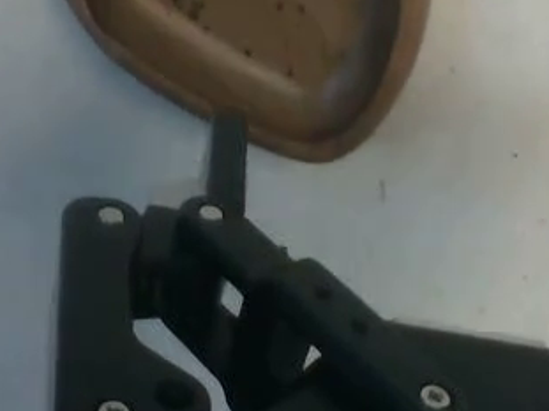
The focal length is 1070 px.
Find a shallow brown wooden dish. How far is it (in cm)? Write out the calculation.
Pixel: (251, 13)
Endpoints: (80, 21), (426, 21)
Apparent size = 426 − 80 = 346 px
Actual size ≈ 9.6 cm
Distance from the camera = focal length × actual size / apparent size = 1070 × 9.6 / 346 = 29.7 cm
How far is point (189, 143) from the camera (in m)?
0.328
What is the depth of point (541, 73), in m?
0.307
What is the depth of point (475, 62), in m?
0.306
